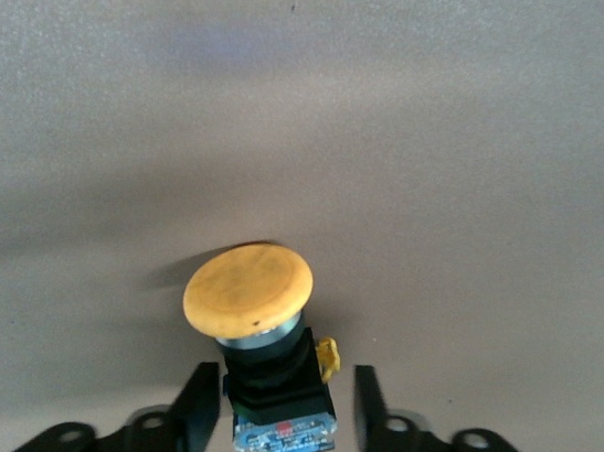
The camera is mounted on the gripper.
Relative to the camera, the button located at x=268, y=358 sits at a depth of 12.8 cm.
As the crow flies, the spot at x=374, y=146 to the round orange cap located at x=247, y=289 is 5.7 cm.
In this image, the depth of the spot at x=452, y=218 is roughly 14.4 cm.
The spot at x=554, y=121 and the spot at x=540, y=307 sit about 7.6 cm from each other.
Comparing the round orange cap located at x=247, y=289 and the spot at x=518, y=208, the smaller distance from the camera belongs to the round orange cap located at x=247, y=289.
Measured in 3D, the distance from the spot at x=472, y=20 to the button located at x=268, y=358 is 11.2 cm.
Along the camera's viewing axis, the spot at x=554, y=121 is 13.2 cm out.
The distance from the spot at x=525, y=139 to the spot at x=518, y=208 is 2.5 cm.
